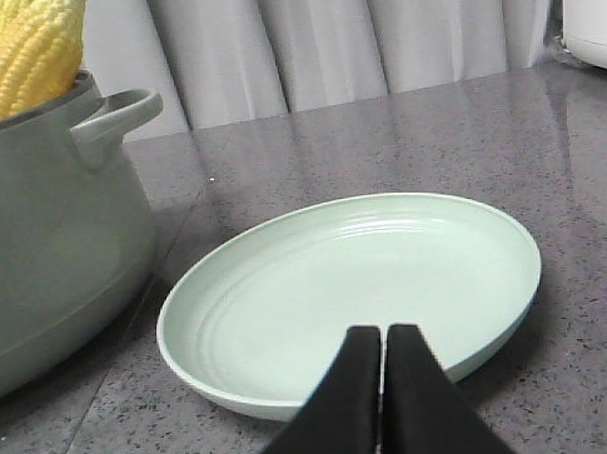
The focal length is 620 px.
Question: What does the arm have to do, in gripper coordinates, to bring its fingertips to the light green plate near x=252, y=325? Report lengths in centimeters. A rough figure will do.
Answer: 7 to the left; 10 down; 19 forward

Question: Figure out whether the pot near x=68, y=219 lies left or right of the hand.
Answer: left

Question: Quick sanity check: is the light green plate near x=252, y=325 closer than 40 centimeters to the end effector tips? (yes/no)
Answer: yes

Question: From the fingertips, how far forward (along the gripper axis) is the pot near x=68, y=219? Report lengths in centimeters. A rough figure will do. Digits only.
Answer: 20

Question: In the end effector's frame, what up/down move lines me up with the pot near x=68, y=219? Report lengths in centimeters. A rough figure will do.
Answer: 4 down

